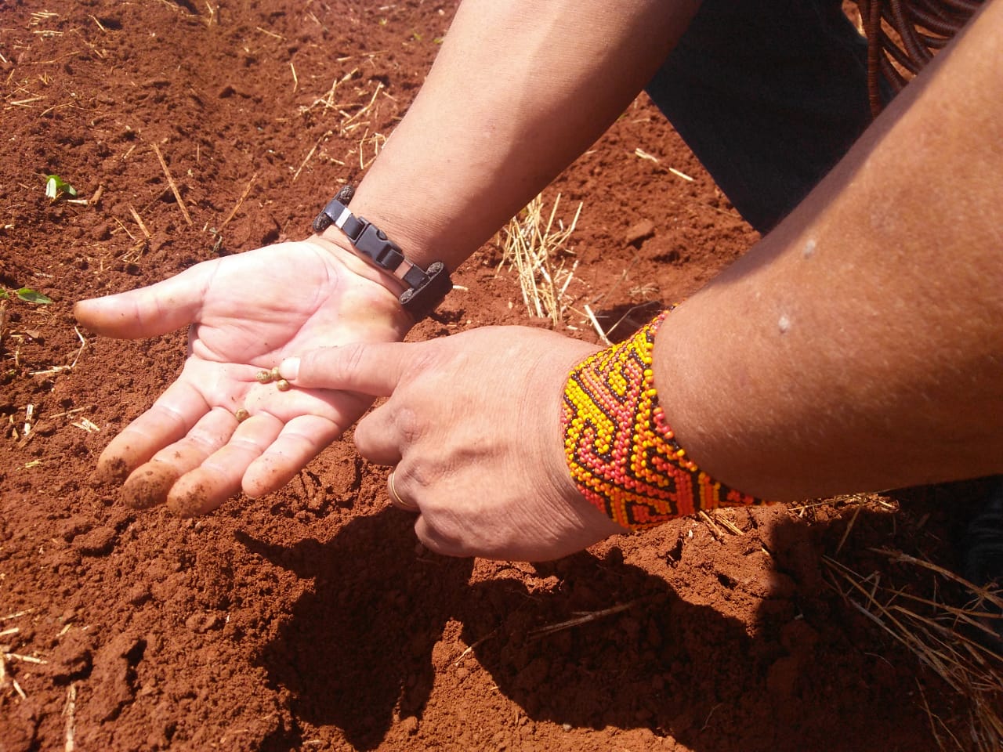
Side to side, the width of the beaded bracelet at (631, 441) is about 0.038 meters.
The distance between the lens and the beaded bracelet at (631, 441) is 0.270 meters.
